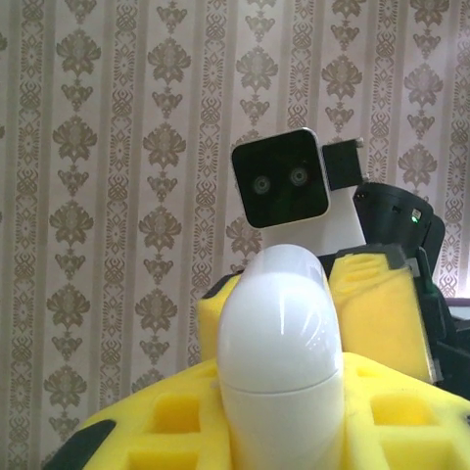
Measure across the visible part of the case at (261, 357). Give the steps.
Real size ≈ 2.0 cm
Endpoints: (217, 359), (342, 356)
Apparent size = sqrt((342 - 217)^2 + (359 - 356)^2) = 125 px
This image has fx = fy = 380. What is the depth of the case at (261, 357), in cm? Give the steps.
Distance = focal length * real size / apparent size = 380 * 2.0 / 125 = 6.1 cm
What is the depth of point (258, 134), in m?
0.62
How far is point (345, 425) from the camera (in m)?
0.06
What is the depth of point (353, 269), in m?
0.14
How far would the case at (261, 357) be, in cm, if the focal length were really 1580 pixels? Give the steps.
Distance = focal length * real size / apparent size = 1580 * 2.0 / 125 = 25.3 cm
